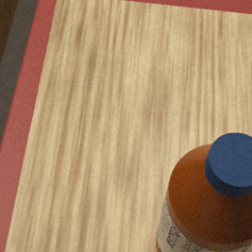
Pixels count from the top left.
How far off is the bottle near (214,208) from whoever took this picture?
26.7 centimetres.
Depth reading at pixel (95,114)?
42.4 centimetres.
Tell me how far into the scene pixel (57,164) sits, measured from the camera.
40.1 centimetres.
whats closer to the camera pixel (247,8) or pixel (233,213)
Pixel (233,213).
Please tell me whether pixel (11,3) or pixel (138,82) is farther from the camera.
Pixel (11,3).
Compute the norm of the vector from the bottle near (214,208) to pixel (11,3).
130.8 centimetres.
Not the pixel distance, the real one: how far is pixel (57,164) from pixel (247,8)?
23.4 centimetres.
